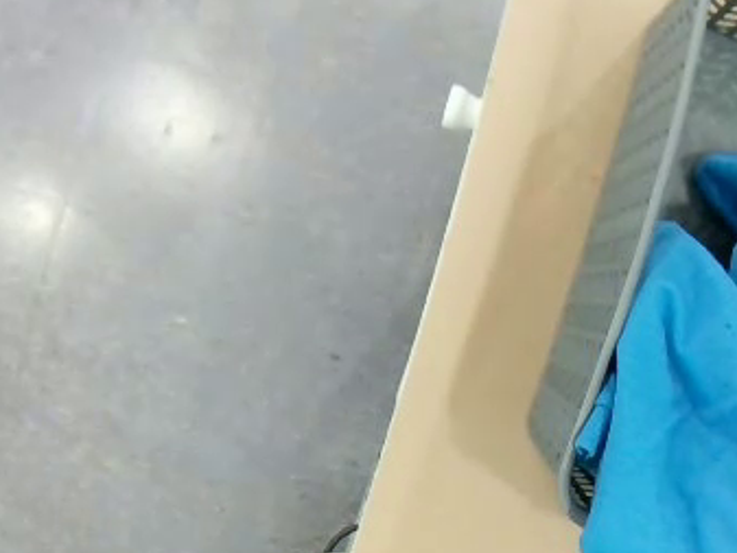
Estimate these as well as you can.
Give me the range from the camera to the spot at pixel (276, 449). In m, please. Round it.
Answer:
1.3
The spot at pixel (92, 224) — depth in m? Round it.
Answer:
1.3
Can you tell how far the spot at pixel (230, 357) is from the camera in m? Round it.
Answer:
1.3
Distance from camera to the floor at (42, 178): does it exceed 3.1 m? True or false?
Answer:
false
